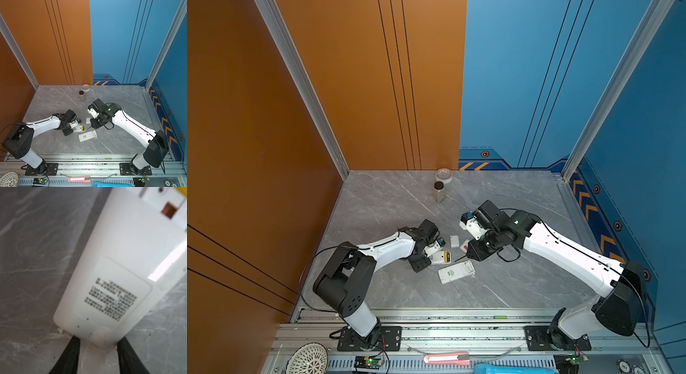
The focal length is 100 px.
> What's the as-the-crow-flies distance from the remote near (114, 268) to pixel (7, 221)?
Estimated: 8.2 cm.
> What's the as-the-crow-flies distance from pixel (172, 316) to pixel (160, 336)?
Estimated: 2.1 cm.
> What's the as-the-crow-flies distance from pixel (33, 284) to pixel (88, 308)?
Estimated: 5.5 cm.
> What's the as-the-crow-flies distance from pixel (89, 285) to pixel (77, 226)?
Estimated: 3.7 cm.
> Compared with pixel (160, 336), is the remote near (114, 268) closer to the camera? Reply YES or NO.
YES
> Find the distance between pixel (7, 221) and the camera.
The camera is 7.7 cm from pixel (7, 221).
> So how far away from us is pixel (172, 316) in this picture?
About 7.7 cm from the camera.
